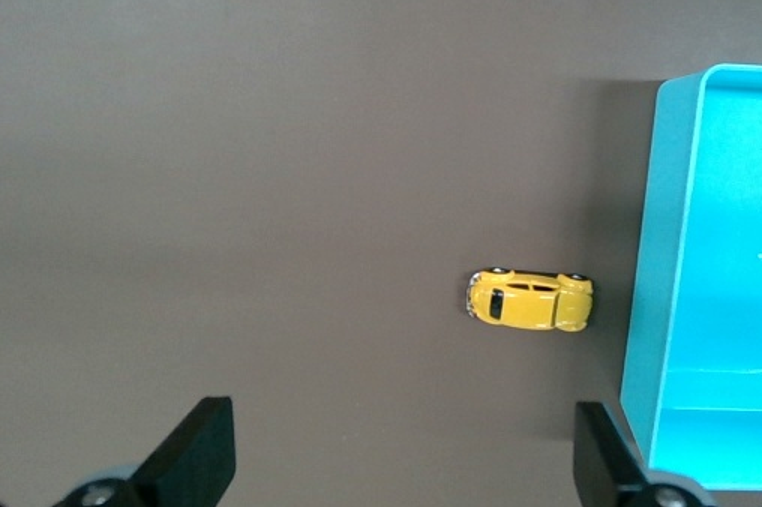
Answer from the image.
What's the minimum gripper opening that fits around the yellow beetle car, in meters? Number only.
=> 0.047
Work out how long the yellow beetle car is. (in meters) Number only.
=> 0.106
